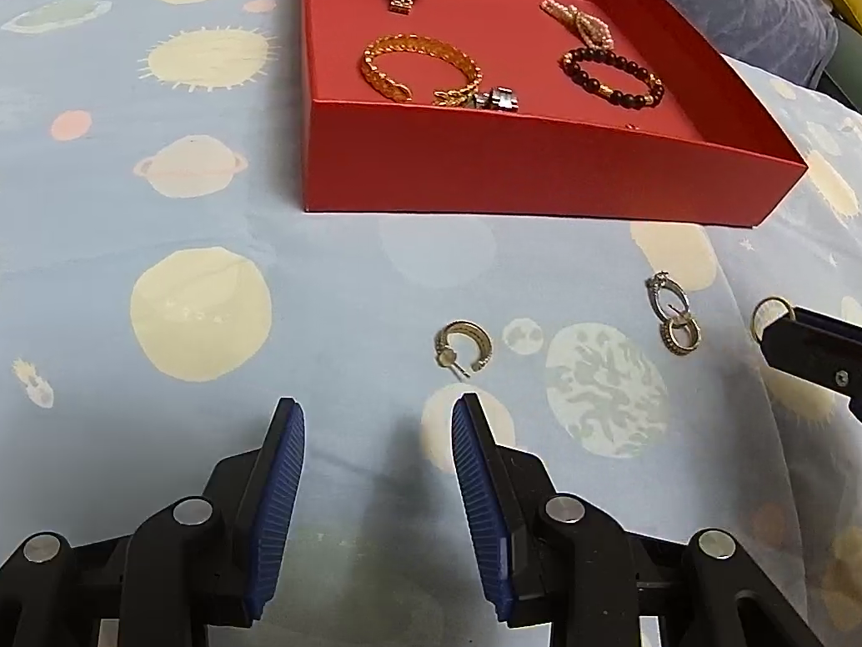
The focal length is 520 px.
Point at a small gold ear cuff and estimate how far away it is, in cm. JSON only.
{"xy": [448, 359], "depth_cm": 15.8}
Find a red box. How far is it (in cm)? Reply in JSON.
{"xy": [708, 156], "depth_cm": 17.6}
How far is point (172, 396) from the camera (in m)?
0.138
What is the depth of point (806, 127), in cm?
33.8
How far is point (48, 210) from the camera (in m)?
0.164
